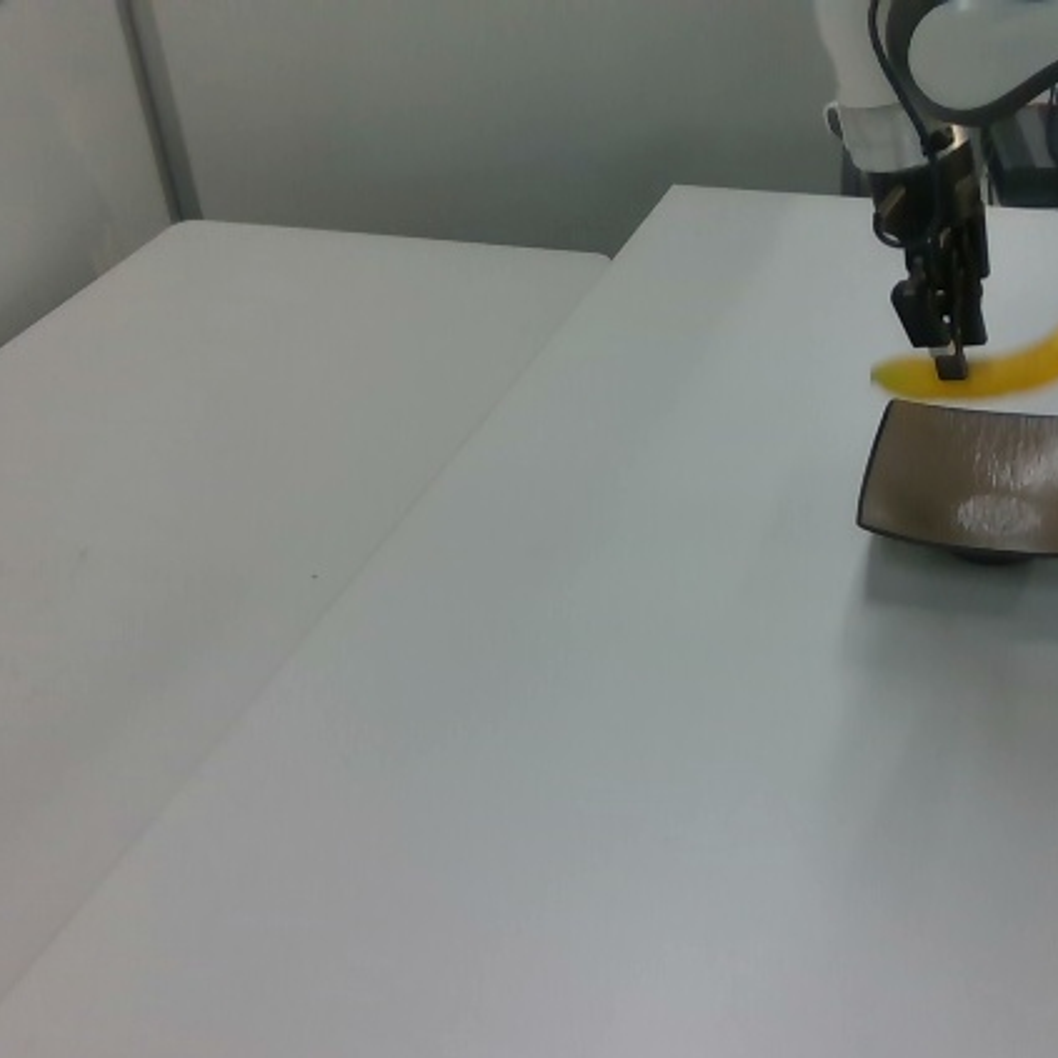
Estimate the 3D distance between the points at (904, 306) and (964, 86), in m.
0.217
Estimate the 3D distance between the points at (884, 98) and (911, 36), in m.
0.120
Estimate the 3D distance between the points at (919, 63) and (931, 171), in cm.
16.5
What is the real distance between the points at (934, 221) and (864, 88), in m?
0.110
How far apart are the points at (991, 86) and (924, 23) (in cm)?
5.5
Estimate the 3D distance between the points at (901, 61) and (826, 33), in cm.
11.8
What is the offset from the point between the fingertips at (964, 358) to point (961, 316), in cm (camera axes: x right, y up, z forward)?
-0.1, 3.4, 0.2
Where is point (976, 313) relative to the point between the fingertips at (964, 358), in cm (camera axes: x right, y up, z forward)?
0.8, 3.4, -0.5
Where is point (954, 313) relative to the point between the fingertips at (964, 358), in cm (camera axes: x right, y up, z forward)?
-2.1, 2.5, -5.4
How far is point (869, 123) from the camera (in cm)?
105.0
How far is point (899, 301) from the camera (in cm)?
110.5
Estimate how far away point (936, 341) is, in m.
1.130
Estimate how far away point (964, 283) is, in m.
1.183
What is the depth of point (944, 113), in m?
0.937
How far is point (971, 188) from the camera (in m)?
1.089
